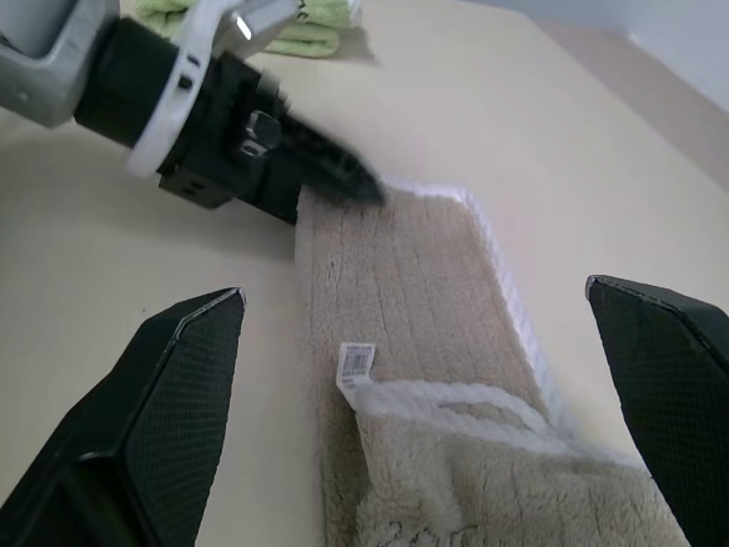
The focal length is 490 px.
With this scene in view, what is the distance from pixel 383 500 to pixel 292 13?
21.3cm

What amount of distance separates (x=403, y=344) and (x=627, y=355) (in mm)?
131

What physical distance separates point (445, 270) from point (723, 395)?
0.617 feet

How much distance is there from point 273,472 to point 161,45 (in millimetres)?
162

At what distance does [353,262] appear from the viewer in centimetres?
24.0

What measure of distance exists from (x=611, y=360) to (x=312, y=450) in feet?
0.375

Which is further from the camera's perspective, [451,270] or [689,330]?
[451,270]

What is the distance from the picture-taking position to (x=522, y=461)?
6.60 inches

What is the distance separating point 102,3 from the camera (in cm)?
17.4

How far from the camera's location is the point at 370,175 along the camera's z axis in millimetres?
247

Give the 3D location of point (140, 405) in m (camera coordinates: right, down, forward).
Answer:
(-0.028, 0.016, 0.061)

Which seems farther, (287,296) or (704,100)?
(704,100)

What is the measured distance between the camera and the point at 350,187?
9.35 inches

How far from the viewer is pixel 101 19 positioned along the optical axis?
0.174 metres

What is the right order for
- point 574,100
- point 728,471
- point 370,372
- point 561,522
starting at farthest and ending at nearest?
point 574,100 > point 370,372 > point 561,522 > point 728,471

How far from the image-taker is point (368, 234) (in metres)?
0.255

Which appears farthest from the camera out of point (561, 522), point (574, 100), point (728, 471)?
point (574, 100)

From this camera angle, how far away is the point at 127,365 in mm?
67

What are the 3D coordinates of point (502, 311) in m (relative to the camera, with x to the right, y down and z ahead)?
(0.068, 0.019, 0.243)

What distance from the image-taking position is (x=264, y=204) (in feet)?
0.772

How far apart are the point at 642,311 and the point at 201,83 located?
0.172 metres

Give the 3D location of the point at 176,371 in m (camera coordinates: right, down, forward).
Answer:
(-0.027, 0.014, 0.070)
